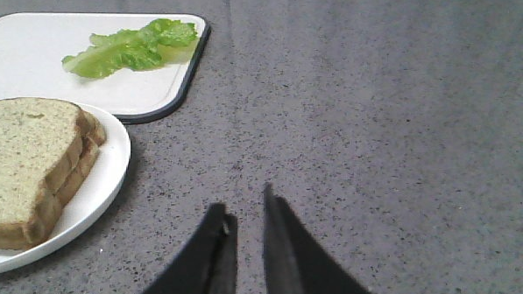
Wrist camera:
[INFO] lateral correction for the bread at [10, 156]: Left.
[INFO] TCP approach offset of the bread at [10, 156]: 19.0 cm.
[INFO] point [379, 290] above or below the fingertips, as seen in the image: Below.
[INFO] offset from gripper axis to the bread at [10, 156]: Left by 17.3 cm, down by 7.0 cm.
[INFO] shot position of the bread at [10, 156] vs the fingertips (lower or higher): Higher.
